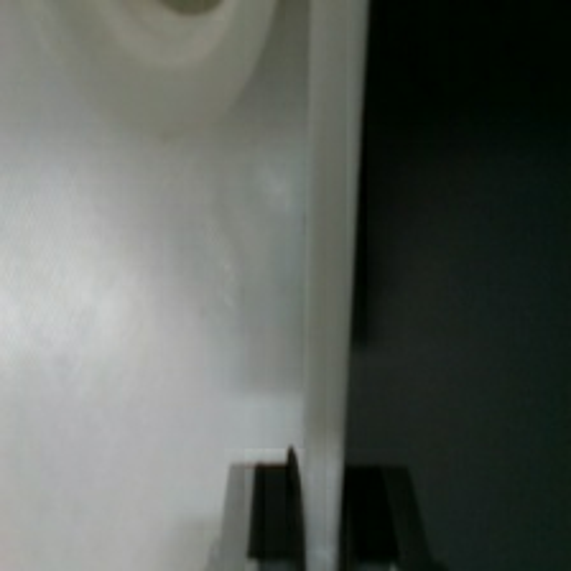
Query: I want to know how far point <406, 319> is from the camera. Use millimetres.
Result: 98 mm
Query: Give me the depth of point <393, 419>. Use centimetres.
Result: 10.6 cm
